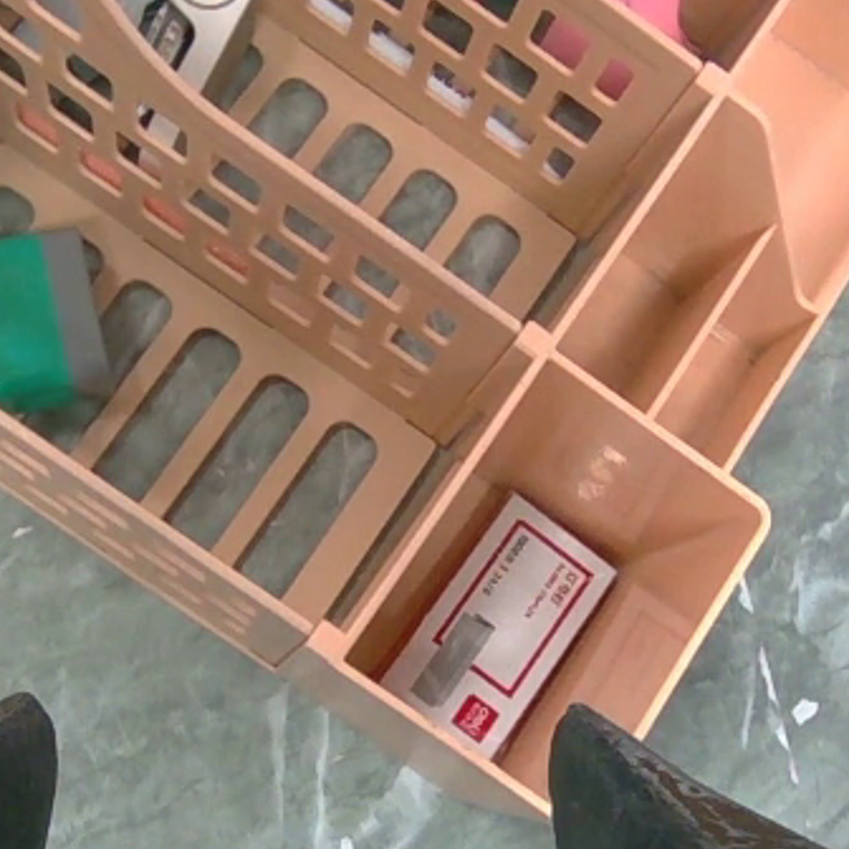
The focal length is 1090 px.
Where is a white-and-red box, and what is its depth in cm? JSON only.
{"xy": [521, 597], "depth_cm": 30.2}
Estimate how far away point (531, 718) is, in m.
0.303
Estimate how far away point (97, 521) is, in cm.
25.6
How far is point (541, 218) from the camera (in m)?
0.331
